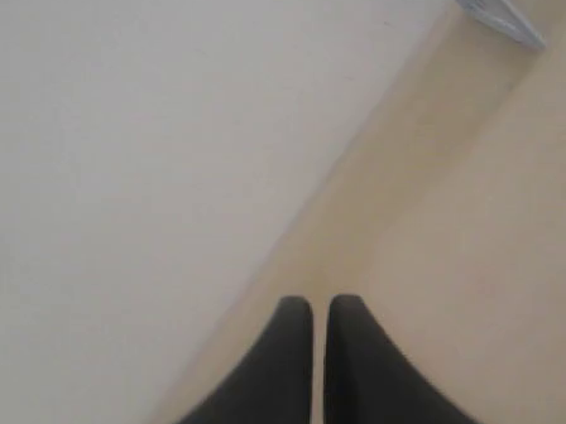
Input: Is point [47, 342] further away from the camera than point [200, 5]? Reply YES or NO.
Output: YES
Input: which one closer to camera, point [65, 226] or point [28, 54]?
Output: point [28, 54]
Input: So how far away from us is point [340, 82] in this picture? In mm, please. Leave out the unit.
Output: 519
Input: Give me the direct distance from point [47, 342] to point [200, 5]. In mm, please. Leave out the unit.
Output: 298
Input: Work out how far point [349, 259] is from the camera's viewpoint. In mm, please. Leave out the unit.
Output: 536
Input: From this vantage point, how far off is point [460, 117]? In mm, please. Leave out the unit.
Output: 490
